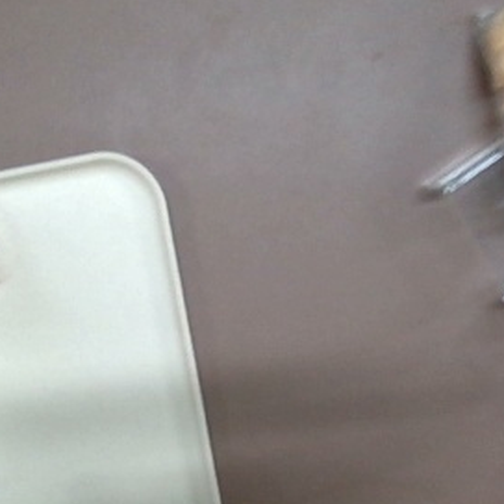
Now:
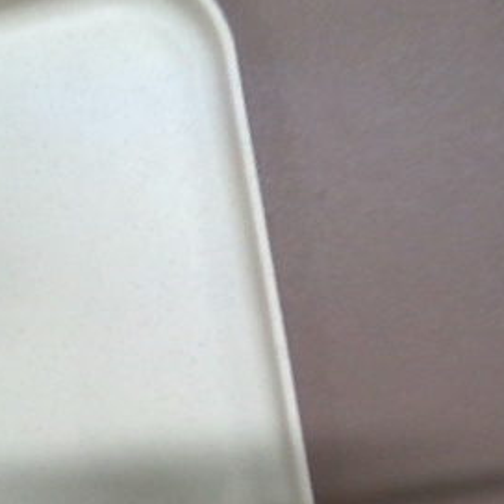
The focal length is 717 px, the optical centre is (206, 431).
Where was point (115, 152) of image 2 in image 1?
[104, 248]
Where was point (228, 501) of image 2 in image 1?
[164, 429]
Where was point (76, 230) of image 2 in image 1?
[83, 288]
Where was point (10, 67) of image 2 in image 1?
[47, 203]
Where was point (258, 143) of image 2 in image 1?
[179, 244]
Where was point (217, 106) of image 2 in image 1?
[157, 226]
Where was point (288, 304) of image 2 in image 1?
[195, 328]
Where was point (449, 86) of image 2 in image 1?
[277, 217]
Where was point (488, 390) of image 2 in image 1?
[299, 373]
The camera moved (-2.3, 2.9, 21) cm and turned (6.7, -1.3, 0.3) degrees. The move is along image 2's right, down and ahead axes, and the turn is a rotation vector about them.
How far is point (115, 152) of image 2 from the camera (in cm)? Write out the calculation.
Same point in image 1: (104, 248)
Lens distortion: small
With the camera's turn undone = (104, 248) rotated by (-6.7, 1.3, -0.3) degrees = (122, 336)
Disparity in y = 336 - 152 = 184 px
Pixels from centre = 336 - 431 = -95 px
Depth = (focal length * move down - pixels from centre * move ahead) / disparity = (717 * 2.9 - (-95) * 21) / 184 = (2079.3 - (-1995)) / 184 = 4074.3 / 184 = 22.1 cm
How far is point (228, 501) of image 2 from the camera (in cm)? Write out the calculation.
Same point in image 1: (164, 429)
Lens distortion: small
With the camera's turn undone = (164, 429) rotated by (-6.7, 1.3, -0.3) degrees = (180, 513)
Disparity in x = 180 - 228 = -48 px
Pixels from centre = 180 - 206 = -26 px
Depth = (focal length * move right - pixels from centre * move ahead) / disparity = (717 * (-2.3) - (-26) * 21) / (-48) = (-1649.1 - (-546)) / (-48) = -1103.1 / (-48) = 23.0 cm
